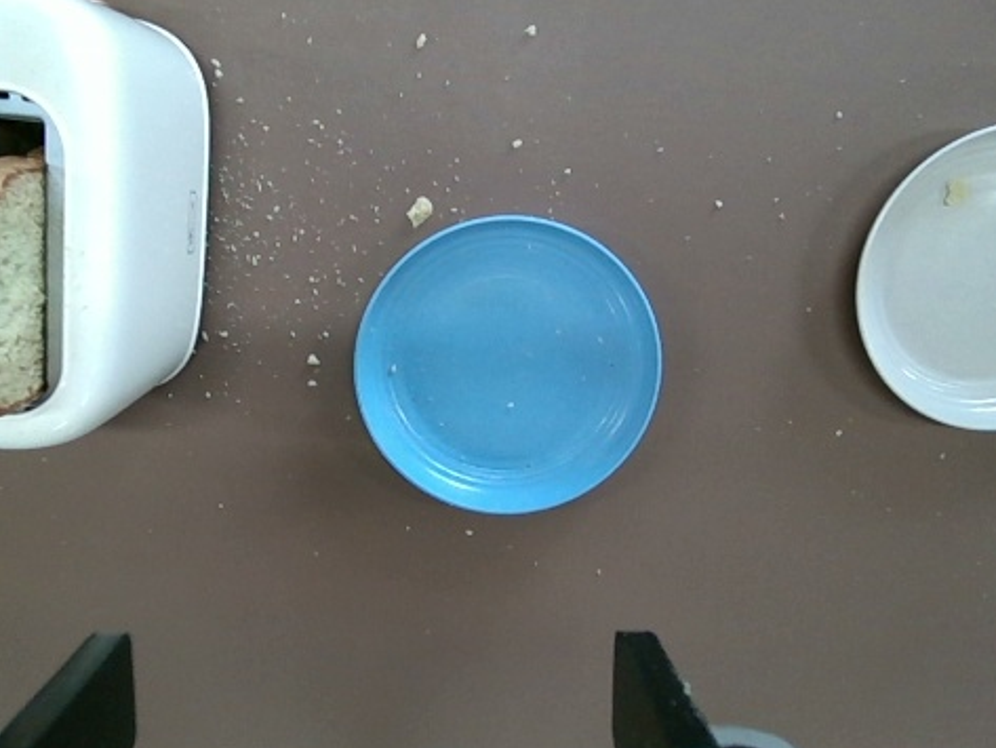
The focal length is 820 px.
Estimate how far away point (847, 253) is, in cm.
52.9
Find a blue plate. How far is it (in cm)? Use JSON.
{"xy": [508, 344], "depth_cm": 54.1}
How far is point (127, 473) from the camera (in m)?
0.568
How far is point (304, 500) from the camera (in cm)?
57.2
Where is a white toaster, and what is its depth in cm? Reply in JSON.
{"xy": [7, 64], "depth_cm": 35.7}
